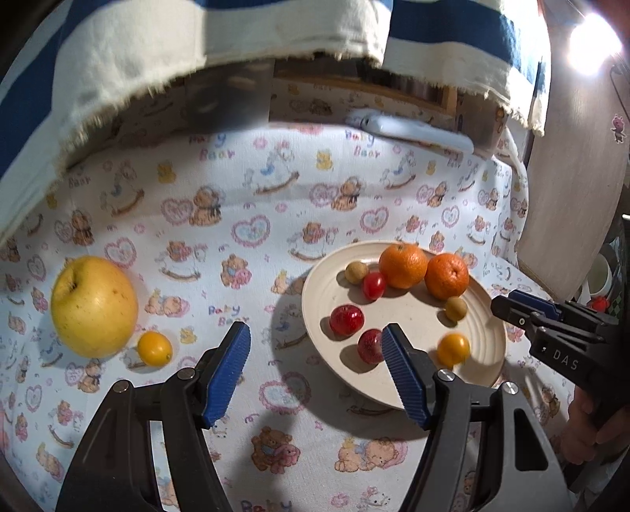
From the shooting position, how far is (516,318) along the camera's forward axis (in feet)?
0.446

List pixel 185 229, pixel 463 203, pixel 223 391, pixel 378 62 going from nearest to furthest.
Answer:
pixel 223 391, pixel 378 62, pixel 185 229, pixel 463 203

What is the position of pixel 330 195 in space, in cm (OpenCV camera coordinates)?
(1.6, -6.3, 22.2)

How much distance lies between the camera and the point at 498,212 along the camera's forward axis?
0.999ft

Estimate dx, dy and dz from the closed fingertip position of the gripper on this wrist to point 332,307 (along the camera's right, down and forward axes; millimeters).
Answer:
(17, 5, 84)

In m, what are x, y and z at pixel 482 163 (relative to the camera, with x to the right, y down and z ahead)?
(0.244, -0.144, 0.264)

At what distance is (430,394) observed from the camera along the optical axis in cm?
6.4

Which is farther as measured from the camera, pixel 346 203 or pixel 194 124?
pixel 346 203

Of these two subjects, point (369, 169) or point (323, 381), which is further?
point (369, 169)

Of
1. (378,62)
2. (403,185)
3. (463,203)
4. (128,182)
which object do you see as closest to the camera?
(378,62)

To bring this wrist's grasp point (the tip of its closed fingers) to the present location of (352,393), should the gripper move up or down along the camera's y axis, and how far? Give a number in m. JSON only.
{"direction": "down", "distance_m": 0.058}

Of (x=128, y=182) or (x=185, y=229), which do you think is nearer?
(x=128, y=182)

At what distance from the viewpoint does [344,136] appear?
19.1 cm

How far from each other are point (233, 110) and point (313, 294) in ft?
0.559

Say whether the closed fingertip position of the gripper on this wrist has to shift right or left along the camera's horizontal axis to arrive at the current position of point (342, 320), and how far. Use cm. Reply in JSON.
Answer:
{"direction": "right", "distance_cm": 2.2}

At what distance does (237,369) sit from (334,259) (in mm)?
166

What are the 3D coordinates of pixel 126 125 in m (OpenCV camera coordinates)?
(-0.219, -0.160, 0.184)

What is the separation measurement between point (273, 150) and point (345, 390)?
0.624 feet

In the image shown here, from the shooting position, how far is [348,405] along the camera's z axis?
14.6cm

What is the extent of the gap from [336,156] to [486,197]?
26.5 cm

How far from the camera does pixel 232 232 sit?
210 mm

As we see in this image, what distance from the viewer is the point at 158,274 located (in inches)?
7.85

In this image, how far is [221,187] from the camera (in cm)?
17.8

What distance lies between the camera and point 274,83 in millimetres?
242

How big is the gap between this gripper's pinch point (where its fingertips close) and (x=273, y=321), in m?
0.082

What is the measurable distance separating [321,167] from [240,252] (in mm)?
109

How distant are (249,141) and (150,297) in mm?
174
